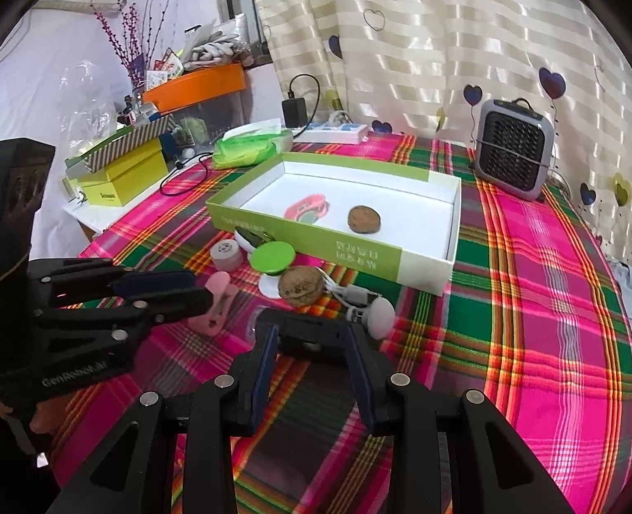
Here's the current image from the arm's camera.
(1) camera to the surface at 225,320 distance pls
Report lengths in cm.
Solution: 17.4
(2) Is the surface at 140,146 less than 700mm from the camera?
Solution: yep
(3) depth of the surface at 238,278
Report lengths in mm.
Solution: 210
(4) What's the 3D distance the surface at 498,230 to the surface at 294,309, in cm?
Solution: 23.1
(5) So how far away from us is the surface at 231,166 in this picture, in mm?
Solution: 407
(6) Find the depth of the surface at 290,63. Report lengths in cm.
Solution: 46.5
